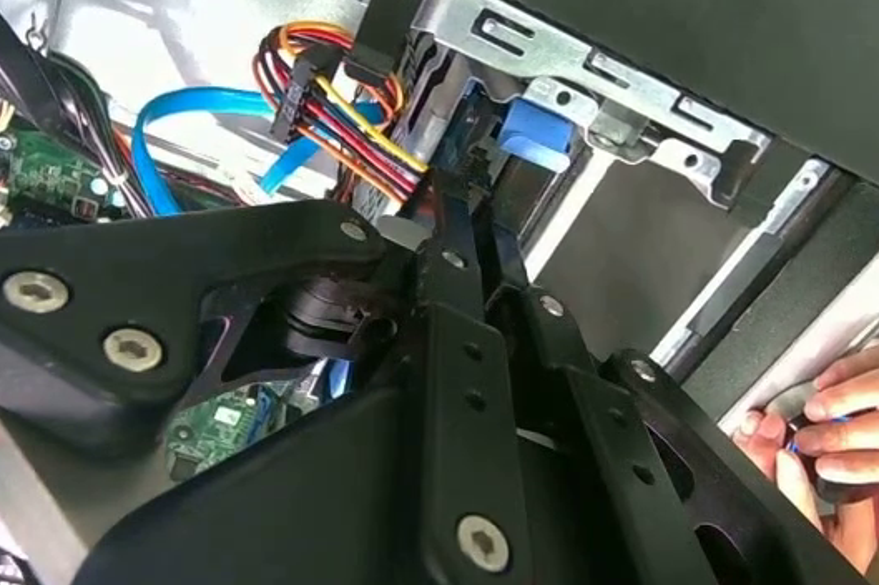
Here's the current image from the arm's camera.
the blue carrier grasp width ... 1.2 cm
distance camera to the blue carrier ... 15.0 cm
the blue carrier longest visible dimension ... 1.6 cm
